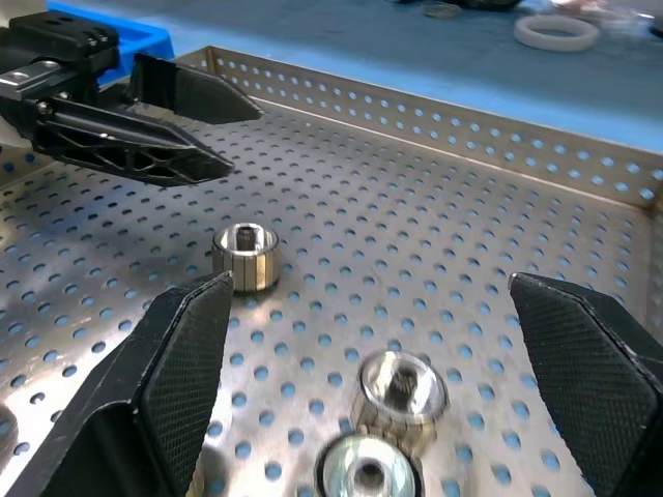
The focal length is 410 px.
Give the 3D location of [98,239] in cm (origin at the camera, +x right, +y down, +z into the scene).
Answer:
(-13.7, -0.7, 24.7)

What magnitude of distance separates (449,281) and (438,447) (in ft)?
0.304

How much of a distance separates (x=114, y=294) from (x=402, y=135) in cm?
24.1

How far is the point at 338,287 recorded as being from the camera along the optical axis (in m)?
0.222

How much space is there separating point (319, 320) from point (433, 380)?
0.070 m

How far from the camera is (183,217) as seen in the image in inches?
10.39

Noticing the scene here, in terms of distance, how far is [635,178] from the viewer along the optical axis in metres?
0.265

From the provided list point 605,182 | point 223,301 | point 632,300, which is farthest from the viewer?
point 605,182

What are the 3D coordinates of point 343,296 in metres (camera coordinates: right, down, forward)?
(0.010, 0.024, 0.217)

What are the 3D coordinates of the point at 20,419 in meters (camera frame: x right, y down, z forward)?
(-0.123, 0.068, 0.165)

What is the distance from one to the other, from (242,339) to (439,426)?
0.096m

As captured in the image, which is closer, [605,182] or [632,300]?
[632,300]

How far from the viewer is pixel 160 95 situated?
0.228m

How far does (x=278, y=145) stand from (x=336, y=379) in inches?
8.27

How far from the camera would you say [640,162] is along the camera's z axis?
0.849 ft

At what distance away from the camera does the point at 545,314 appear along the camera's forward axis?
0.087 m

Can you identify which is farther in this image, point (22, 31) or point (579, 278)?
point (579, 278)

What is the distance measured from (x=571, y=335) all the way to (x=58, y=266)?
0.250 metres

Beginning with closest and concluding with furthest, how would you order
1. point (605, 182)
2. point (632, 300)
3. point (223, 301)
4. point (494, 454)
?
point (223, 301) < point (494, 454) < point (632, 300) < point (605, 182)

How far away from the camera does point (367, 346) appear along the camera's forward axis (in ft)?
0.639

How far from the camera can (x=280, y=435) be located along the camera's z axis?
16.3 centimetres

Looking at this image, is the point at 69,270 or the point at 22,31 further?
the point at 69,270

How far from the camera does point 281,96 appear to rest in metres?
0.376
